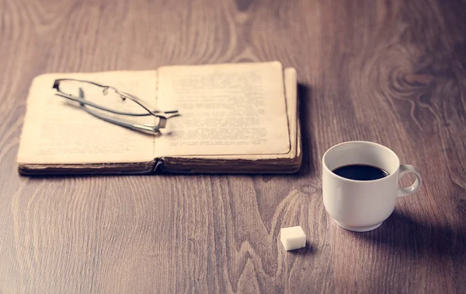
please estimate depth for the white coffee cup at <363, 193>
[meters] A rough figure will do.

0.76 meters

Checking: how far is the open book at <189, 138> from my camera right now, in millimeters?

897 millimeters

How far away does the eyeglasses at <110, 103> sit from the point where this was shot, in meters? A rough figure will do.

0.95 meters

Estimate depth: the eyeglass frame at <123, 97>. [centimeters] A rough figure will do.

95 centimeters

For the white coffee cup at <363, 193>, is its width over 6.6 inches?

No

